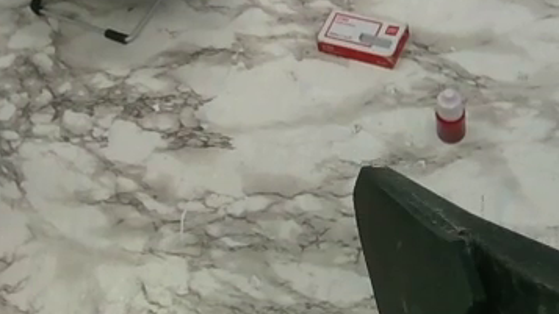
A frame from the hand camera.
The separation between the fingertips and the small red-and-white box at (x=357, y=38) measures forty centimetres.
